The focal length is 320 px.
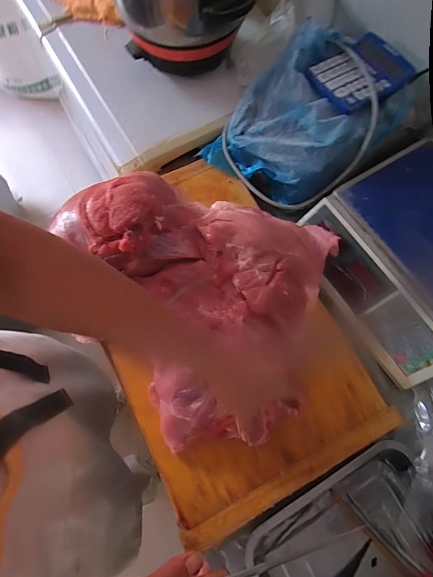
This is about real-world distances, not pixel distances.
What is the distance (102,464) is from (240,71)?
854 mm

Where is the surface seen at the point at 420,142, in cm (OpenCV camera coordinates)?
(36.7, -26.3, 58.4)

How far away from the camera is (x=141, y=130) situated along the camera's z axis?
0.847 metres

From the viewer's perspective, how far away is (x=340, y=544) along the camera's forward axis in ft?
1.613

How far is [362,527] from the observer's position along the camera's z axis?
1.613 feet

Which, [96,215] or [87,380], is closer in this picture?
[96,215]

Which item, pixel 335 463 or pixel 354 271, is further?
pixel 354 271

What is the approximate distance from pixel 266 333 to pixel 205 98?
630 millimetres

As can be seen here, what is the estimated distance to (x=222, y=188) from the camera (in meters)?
0.636

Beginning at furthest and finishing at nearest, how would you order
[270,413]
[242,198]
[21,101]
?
[21,101], [242,198], [270,413]

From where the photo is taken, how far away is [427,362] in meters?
0.505

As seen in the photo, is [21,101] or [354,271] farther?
[21,101]

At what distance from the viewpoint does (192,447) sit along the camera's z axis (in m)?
0.476

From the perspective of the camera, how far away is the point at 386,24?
626mm

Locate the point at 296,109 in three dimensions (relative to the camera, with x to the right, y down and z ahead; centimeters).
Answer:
(14.0, -31.3, 56.4)

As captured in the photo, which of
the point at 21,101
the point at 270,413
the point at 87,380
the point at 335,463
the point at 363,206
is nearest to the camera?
the point at 270,413

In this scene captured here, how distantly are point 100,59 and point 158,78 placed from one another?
14.4 cm

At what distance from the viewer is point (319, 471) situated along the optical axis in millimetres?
471

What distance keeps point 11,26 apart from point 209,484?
6.704ft

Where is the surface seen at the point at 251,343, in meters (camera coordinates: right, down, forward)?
(0.050, 0.077, 0.463)

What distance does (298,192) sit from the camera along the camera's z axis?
586 millimetres

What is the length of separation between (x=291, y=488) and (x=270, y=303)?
0.864 feet

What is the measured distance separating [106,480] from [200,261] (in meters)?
0.428
